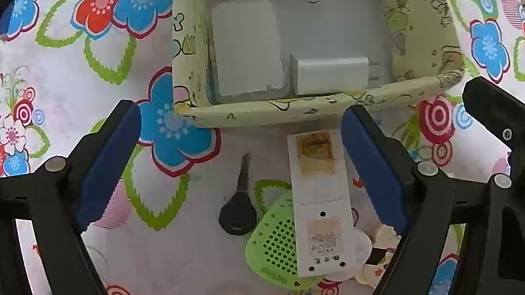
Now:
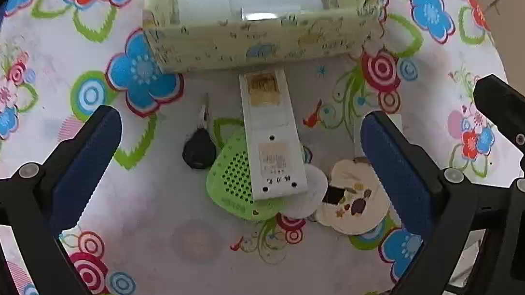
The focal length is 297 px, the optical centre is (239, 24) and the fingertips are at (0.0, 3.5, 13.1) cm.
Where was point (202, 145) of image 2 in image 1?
[242, 214]
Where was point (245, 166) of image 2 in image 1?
[290, 236]
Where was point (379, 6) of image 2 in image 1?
[461, 71]
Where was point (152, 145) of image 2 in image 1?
[184, 207]
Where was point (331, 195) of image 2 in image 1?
[373, 257]
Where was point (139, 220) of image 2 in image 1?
[170, 279]
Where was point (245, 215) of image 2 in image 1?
[286, 286]
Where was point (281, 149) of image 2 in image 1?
[332, 226]
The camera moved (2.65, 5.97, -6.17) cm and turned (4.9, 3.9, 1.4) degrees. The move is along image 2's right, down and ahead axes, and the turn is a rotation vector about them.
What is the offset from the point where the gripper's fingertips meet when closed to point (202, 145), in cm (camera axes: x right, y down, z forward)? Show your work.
Same point in image 1: (242, 214)
Lens distortion: too large to triangulate
Estimated depth ≈ 26.0 cm
Right of the camera ≈ -3.5 cm
Down from the camera ≈ 11.3 cm
Offset = (right, down, depth) - fingertips = (-3.5, 11.3, 26.0) - (0.0, 3.5, 13.1) = (-3.5, 7.8, 12.9) cm
Between the fingers? no
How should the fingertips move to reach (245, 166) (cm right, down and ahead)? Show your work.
Same point in image 1: (290, 236)
Lens distortion: too large to triangulate
Estimated depth ≈ 23.9 cm
Right of the camera ≈ 0.6 cm
Down from the camera ≈ 12.4 cm
Offset = (right, down, depth) - fingertips = (0.6, 12.4, 23.9) - (0.0, 3.5, 13.1) = (0.6, 8.9, 10.8) cm
Between the fingers? no
